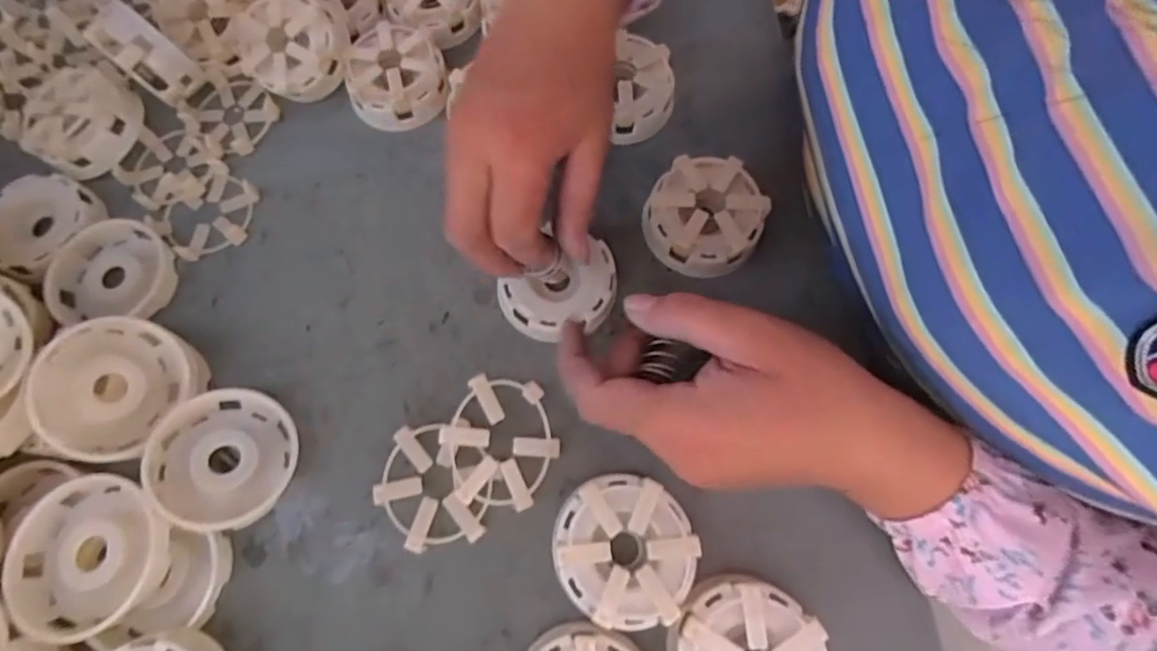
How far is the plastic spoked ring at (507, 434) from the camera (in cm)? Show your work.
Endpoints: (485, 375), (485, 508)
Real size ≈ 6.7 cm
Size in the image = 508 − 375 = 133 px
Focal length ≈ 610 px
Depth = focal length × real size ÷ size in the image = 610 × 6.7 ÷ 133 = 30.7 cm
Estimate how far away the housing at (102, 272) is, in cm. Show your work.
Endpoints: (44, 276), (178, 276)
Real size ≈ 8.1 cm
Size in the image = 178 − 44 = 134 px
Depth = focal length × real size ÷ size in the image = 610 × 8.1 ÷ 134 = 36.9 cm
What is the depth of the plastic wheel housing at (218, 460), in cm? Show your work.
Endpoints: (140, 460), (297, 460)
Real size ≈ 8.0 cm
Size in the image = 297 − 140 = 157 px
Depth = focal length × real size ÷ size in the image = 610 × 8.0 ÷ 157 = 31.1 cm
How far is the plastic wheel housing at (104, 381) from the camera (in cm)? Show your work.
Endpoints: (24, 384), (207, 383)
Real size ≈ 9.3 cm
Size in the image = √((207 − 24)² + (384 − 383)²) = 183 px
Depth = focal length × real size ÷ size in the image = 610 × 9.3 ÷ 183 = 31.0 cm
